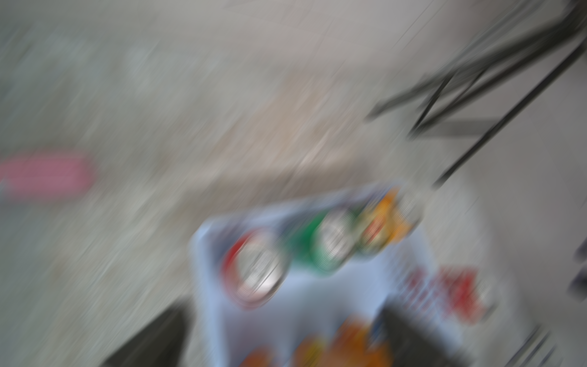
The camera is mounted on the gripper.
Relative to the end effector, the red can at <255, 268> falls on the left.
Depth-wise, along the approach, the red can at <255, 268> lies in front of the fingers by 0.079 m.
